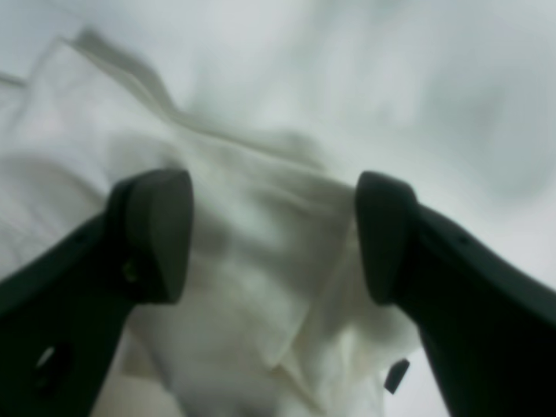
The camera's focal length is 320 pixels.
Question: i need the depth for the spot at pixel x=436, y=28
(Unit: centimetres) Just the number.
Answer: 14.9

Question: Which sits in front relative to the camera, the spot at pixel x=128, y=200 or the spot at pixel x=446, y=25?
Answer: spot at pixel x=128, y=200

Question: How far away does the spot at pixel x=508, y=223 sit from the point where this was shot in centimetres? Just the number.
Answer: 16.0

